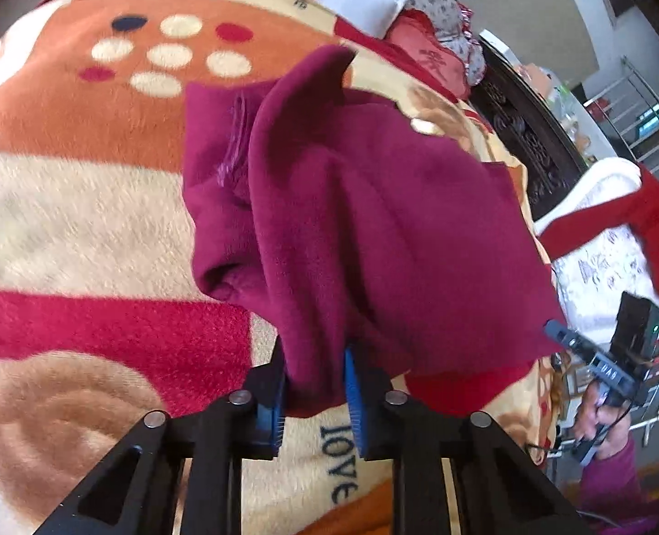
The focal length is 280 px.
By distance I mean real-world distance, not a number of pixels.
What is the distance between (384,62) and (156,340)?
403mm

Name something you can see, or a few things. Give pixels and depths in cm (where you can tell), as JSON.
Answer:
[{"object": "maroon fleece garment", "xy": [365, 218]}, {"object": "dark carved cabinet", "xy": [525, 127], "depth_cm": 93.0}, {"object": "patterned fleece blanket", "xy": [68, 199]}]

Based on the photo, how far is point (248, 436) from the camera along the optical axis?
0.06 meters

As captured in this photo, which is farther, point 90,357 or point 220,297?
point 220,297

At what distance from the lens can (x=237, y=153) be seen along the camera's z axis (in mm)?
124

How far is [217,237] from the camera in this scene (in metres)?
0.11

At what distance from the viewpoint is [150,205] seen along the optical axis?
0.13 m

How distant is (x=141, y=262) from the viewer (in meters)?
0.12

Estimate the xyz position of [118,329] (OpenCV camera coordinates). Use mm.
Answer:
(-95, 27, 99)

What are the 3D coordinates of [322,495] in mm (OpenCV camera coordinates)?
(-2, 122, 114)

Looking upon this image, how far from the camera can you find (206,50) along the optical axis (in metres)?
0.17

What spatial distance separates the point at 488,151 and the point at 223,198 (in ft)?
1.61

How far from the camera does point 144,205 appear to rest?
0.13m

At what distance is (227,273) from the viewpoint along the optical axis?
0.12 meters

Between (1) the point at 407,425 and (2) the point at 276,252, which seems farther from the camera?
(2) the point at 276,252

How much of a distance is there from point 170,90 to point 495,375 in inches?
15.15

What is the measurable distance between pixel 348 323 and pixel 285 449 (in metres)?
0.08

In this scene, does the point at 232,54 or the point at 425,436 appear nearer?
the point at 425,436
